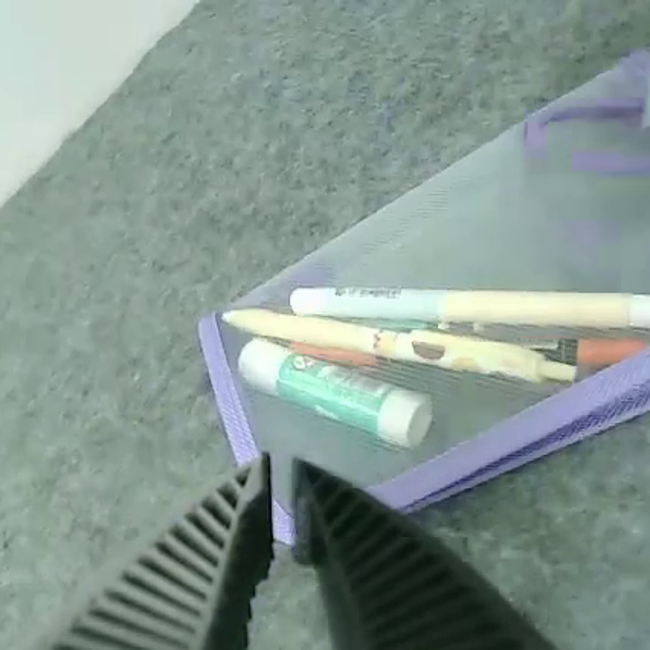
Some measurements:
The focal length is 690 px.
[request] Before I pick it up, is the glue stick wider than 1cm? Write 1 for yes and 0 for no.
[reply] 1
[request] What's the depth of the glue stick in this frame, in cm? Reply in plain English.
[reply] The glue stick is at a depth of 26.3cm.
